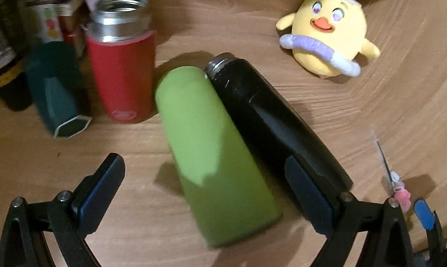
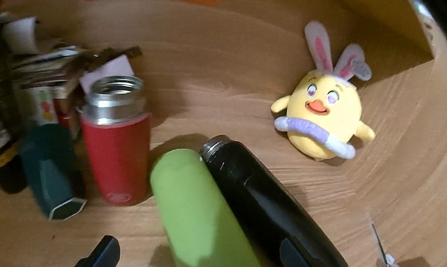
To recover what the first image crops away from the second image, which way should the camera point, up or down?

Up

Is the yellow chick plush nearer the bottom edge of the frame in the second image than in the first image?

Yes

